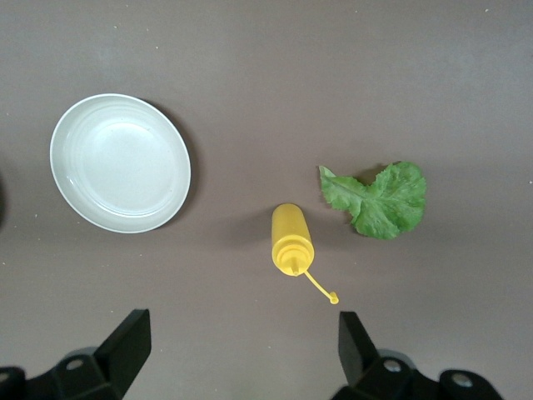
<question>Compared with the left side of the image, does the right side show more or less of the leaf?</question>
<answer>More</answer>
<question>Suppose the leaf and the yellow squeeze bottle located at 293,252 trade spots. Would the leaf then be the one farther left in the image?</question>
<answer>Yes</answer>
